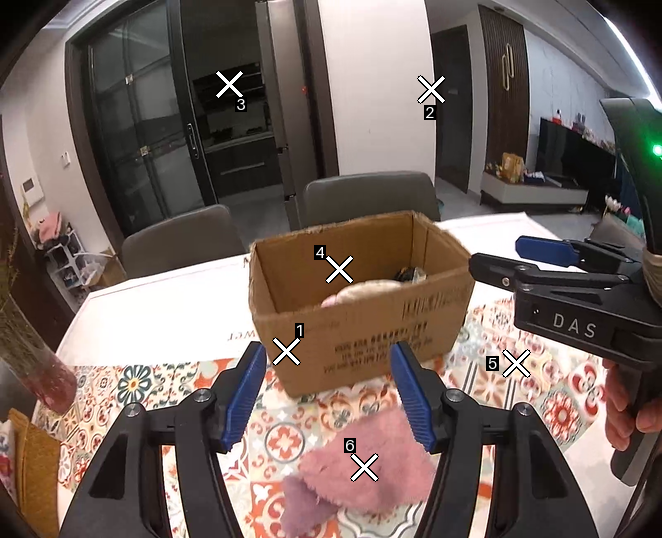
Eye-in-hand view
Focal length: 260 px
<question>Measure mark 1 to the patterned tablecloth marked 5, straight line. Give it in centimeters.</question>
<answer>Approximately 32.3 centimetres</answer>
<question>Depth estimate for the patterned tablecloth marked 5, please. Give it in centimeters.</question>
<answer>Approximately 28.2 centimetres</answer>
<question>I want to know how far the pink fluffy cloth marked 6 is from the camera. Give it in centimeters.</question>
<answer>Approximately 19.7 centimetres</answer>
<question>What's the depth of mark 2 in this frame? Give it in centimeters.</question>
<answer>Approximately 101.0 centimetres</answer>
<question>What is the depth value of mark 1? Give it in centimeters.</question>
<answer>Approximately 23.3 centimetres</answer>
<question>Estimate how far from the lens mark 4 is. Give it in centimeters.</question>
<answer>Approximately 36.6 centimetres</answer>
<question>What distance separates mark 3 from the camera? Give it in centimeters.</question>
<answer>Approximately 226.9 centimetres</answer>
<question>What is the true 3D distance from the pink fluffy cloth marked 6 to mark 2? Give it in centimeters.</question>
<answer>Approximately 156.5 centimetres</answer>
